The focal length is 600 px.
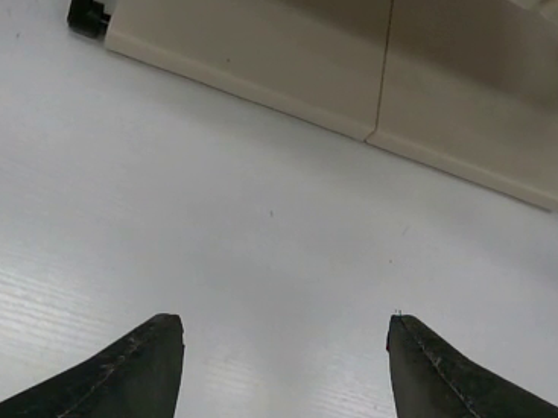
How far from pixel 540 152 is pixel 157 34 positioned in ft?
1.23

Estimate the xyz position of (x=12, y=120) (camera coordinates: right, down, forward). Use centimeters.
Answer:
(-19.0, -6.2, 43.9)

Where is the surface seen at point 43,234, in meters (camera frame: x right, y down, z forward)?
(-0.165, 0.019, 0.424)

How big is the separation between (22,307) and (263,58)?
26.4 centimetres

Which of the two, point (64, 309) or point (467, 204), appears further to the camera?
point (467, 204)

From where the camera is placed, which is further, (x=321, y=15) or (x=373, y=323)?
(x=321, y=15)

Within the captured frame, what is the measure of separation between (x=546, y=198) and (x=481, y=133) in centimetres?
9.6

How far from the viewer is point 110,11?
0.47 metres

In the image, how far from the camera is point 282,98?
1.625ft

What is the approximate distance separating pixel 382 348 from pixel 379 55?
0.849ft

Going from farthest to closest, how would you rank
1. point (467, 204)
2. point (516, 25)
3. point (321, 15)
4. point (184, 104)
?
point (516, 25)
point (467, 204)
point (321, 15)
point (184, 104)

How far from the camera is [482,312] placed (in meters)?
0.54

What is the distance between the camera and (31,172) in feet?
1.42

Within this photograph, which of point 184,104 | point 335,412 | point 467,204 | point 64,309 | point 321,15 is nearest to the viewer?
point 64,309

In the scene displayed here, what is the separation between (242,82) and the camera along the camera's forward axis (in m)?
0.48

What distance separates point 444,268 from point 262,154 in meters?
0.20

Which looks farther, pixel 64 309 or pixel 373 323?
pixel 373 323

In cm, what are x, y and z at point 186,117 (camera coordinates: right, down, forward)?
(-7.4, -7.2, 48.7)

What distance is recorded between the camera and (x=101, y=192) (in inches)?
17.58

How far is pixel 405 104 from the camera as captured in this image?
535 millimetres

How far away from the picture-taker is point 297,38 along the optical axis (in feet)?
1.68

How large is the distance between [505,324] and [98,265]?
0.36 metres

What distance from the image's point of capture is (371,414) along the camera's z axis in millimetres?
469
